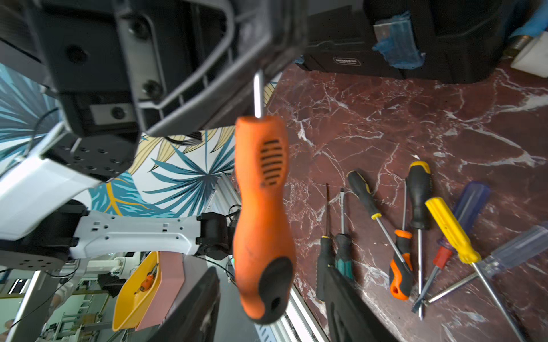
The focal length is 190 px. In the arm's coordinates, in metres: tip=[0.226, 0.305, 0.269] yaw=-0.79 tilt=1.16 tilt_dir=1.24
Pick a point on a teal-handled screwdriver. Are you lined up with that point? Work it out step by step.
Teal-handled screwdriver: pixel (343, 258)
Spot straight below the gripper: (407, 281)
Offset right in the image ≈ -0.079 m
Offset up in the image ≈ 0.030 m
Image right, in the arm's axes = (cos(yaw), sin(yaw)) = (cos(-0.79), sin(-0.79)) = (0.704, -0.710)
Image up, in the arm's axes = (-sin(yaw), cos(yaw)) = (0.710, 0.704)
Move = offset right * image right + offset up * image up = -0.079 * (0.704, -0.710) + 0.030 * (0.710, 0.704) = (-0.034, 0.077) m
Target = tip + move = (0.226, 0.305) + (-0.034, 0.077) = (0.192, 0.382) m
Length of the move = sqrt((-0.034)^2 + 0.077^2) = 0.084 m
Lined up (within 0.02 m)? 0.084 >= 0.02, so no
